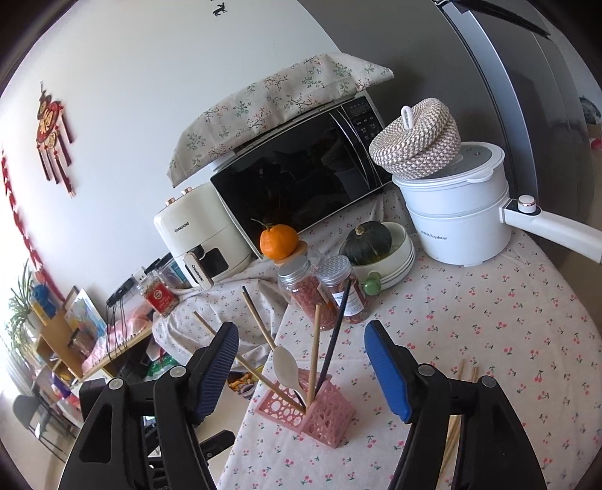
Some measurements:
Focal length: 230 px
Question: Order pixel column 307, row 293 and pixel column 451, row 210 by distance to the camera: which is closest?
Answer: Pixel column 451, row 210, I think.

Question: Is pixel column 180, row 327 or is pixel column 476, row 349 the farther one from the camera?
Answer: I think pixel column 180, row 327.

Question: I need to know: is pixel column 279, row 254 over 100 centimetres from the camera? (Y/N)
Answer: N

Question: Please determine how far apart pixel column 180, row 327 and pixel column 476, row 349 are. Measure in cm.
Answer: That's roughly 76.9 centimetres.

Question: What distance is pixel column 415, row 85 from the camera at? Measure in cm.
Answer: Approximately 44.6 centimetres.

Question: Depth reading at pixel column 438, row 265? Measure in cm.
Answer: Around 40.5 centimetres.

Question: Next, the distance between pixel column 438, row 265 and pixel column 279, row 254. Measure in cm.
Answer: roughly 32.4 centimetres

